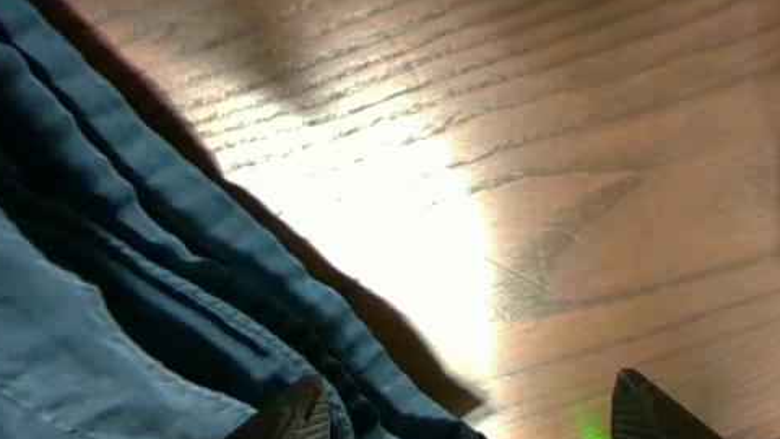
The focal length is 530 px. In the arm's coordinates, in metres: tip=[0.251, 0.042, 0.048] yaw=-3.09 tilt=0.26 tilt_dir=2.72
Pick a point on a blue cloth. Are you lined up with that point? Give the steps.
Blue cloth: at (143, 316)
Spot straight below the gripper: (416, 235)
Offset right in the picture ≈ -0.074 m
Offset up in the picture ≈ -0.015 m
Picture right, in the arm's axes = (cos(yaw), sin(yaw)) = (cos(-3.09), sin(-3.09)) = (-0.999, -0.052)
Picture up, in the arm's axes = (-sin(yaw), cos(yaw)) = (0.052, -0.999)
Move = offset right · picture right + offset up · picture up = -0.074 · (-0.999, -0.052) + (-0.015) · (0.052, -0.999) = (0.073, 0.019) m
Goal = tip + move = (0.251, 0.042) + (0.073, 0.019) = (0.324, 0.061) m
Distance to move = √(0.073² + 0.019²) = 0.075 m
Lined up (within 0.02 m)? 0.075 ≥ 0.02, so no
